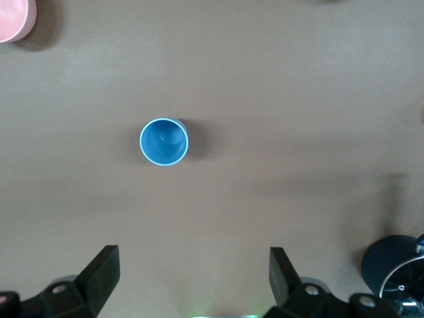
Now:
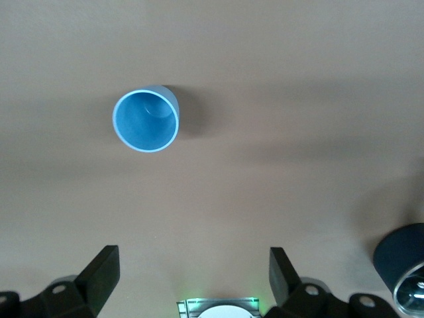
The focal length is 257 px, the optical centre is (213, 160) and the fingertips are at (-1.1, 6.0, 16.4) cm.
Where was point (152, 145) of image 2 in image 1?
[166, 160]
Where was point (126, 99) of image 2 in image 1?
[149, 126]
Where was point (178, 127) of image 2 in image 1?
[188, 146]
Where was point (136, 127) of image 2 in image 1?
[154, 149]
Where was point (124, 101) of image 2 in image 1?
[147, 128]
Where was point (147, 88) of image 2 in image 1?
[165, 117]
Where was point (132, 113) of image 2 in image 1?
[151, 138]
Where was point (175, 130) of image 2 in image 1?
[186, 148]
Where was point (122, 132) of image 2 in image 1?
[145, 150]
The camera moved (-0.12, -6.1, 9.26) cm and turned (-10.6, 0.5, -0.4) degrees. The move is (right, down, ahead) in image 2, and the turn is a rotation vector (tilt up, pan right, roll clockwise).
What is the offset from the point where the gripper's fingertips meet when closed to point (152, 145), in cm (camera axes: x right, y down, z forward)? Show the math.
In image 1: (166, 160)
Lens distortion: small
Corrected for the turn = (166, 160) rotated by (10.6, -0.5, 0.4) degrees = (163, 112)
Disparity in y = 112 - 145 = -33 px
Pixels from centre = 112 - 160 = -48 px
Depth = (focal length × move down - pixels from centre × move ahead) / disparity = (257 × (-6.1) - (-48) × 9.26) / (-33) = (-1567.7 - (-444.48)) / (-33) = -1123.22 / (-33) = 34.0 cm
Right of the camera = (x - centre x) × depth / focal length = (152 - 213) × 34.0 / 257 = -8.1 cm
Down from the camera = (y - centre y) × depth / focal length = (145 - 160) × 34.0 / 257 = -2.0 cm
Offset = (right, down, depth) - fingertips = (-8.1, -2.0, 34.0) - (-1.1, 6.0, 16.4) = (-7.0, -8.0, 17.6) cm
Between the fingers? no
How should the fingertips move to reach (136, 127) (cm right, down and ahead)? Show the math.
In image 1: (154, 149)
Lens distortion: small
Corrected for the turn = (154, 149) rotated by (10.6, -0.5, 0.4) degrees = (150, 100)
Disparity in y = 100 - 127 = -27 px
Pixels from centre = 100 - 160 = -60 px
Depth = (focal length × move down - pixels from centre × move ahead) / disparity = (257 × (-6.1) - (-60) × 9.26) / (-27) = (-1567.7 - (-555.6)) / (-27) = -1012.1 / (-27) = 37.5 cm
Right of the camera = (x - centre x) × depth / focal length = (136 - 213) × 37.5 / 257 = -11.2 cm
Down from the camera = (y - centre y) × depth / focal length = (127 - 160) × 37.5 / 257 = -4.8 cm
Offset = (right, down, depth) - fingertips = (-11.2, -4.8, 37.5) - (-1.1, 6.0, 16.4) = (-10.1, -10.8, 21.1) cm
Between the fingers? no
